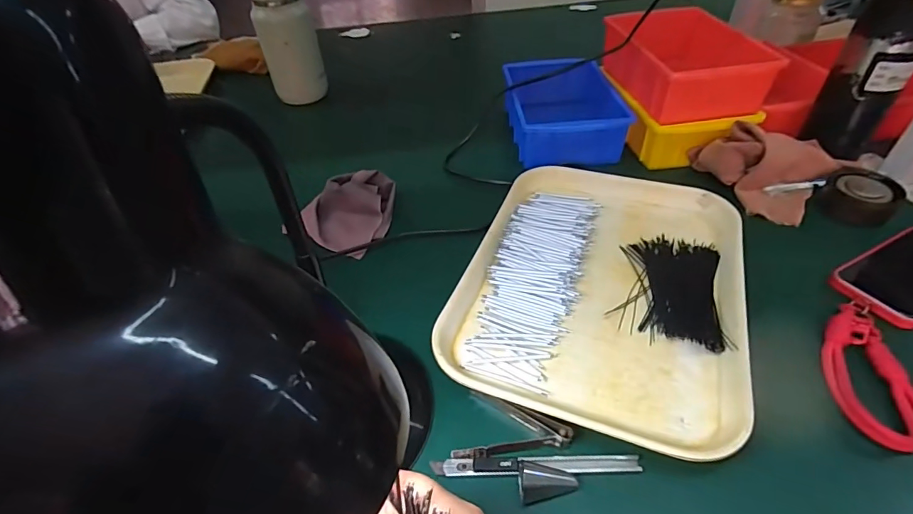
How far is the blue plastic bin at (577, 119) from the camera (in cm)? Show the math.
Endpoints: (507, 115), (634, 115)
Real span ~ 17.0 cm
Span in the image = 634 - 507 = 127 px
Focal length ~ 440 px
Distance from the camera = focal length * real span / span in the image = 440 * 17.0 / 127 = 58.9 cm
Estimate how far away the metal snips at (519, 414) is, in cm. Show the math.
Endpoints: (471, 394), (573, 430)
Real span ~ 7.5 cm
Span in the image = sqrt((573 - 471)**2 + (430 - 394)**2) = 108 px
Distance from the camera = focal length * real span / span in the image = 440 * 7.5 / 108 = 30.6 cm
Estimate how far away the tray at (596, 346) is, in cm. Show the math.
Endpoints: (432, 327), (748, 325)
Real span ~ 28.8 cm
Span in the image = sqrt((748 - 432)**2 + (327 - 325)**2) = 316 px
Distance from the camera = focal length * real span / span in the image = 440 * 28.8 / 316 = 40.1 cm
